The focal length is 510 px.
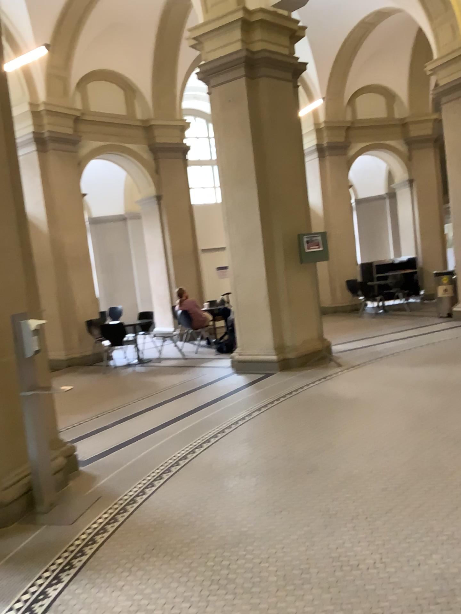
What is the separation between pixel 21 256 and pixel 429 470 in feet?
10.6

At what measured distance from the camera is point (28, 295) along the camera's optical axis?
392 cm

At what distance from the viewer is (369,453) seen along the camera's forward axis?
377cm

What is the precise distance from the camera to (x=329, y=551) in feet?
8.47

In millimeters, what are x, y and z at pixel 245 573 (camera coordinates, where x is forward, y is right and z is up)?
(2484, 65, -1297)

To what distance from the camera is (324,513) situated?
9.74 feet

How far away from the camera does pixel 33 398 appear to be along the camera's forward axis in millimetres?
3434

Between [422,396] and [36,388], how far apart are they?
352 cm

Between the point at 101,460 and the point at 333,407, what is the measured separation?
2.20 meters

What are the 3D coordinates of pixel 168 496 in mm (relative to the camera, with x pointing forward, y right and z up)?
(3434, -423, -1280)

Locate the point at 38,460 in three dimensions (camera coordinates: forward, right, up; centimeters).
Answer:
(343, -129, -104)

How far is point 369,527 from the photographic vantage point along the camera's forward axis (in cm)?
276

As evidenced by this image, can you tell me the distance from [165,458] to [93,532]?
112 cm

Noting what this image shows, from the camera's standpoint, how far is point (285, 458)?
3861 mm

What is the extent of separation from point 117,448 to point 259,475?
1.48 meters

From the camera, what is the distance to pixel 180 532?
295cm

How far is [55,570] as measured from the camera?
106 inches
